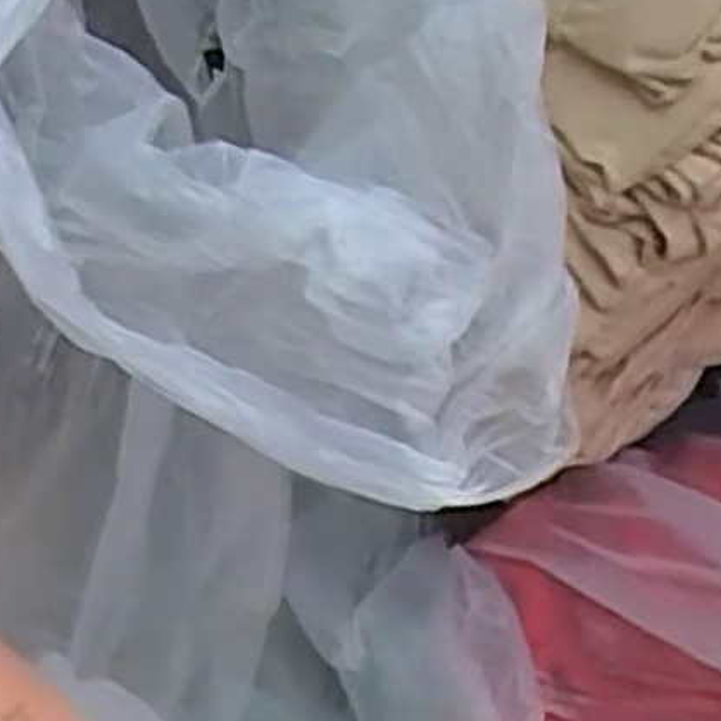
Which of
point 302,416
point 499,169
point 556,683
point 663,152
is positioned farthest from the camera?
point 556,683

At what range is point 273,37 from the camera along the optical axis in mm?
875

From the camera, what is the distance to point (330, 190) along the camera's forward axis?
2.280ft

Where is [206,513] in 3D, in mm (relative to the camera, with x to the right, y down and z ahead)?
(-106, 104, 890)

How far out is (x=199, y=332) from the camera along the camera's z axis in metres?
0.73

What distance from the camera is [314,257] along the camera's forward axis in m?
0.68

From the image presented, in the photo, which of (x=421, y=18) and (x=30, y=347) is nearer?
(x=421, y=18)

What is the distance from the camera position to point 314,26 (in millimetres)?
873

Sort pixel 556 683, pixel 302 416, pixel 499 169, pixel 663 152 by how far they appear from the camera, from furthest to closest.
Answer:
pixel 556 683
pixel 663 152
pixel 499 169
pixel 302 416

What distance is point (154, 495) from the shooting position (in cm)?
85.0

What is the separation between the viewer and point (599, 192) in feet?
2.97

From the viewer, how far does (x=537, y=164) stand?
74.9 centimetres

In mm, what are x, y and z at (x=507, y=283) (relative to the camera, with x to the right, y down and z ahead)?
(81, -43, 722)

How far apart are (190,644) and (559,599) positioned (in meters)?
0.31

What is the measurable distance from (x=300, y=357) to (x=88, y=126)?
0.19 metres

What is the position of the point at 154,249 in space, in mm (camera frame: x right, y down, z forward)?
(-113, -61, 702)

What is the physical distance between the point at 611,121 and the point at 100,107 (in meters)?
0.35

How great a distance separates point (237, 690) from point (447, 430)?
413 millimetres

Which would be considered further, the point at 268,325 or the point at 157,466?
the point at 157,466

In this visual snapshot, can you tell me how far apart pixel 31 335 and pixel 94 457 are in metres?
0.10

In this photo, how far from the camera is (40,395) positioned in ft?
3.19

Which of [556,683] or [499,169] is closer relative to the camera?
[499,169]

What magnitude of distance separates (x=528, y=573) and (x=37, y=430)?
16.67 inches
